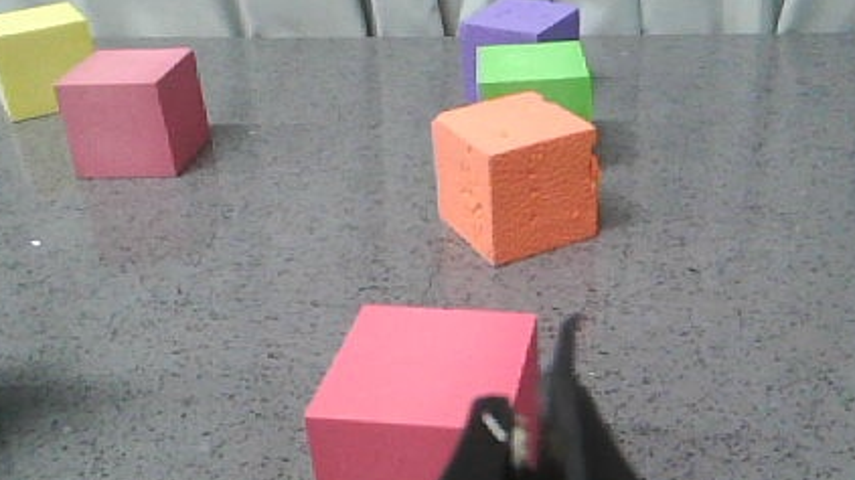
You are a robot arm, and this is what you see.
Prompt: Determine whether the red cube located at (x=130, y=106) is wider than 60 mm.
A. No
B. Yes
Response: B

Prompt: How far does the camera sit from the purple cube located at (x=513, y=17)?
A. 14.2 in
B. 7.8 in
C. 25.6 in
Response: C

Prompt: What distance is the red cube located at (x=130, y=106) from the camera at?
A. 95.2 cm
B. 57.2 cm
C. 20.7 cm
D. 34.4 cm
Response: B

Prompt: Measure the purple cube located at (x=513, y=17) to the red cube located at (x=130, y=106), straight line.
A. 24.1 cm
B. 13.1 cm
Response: A

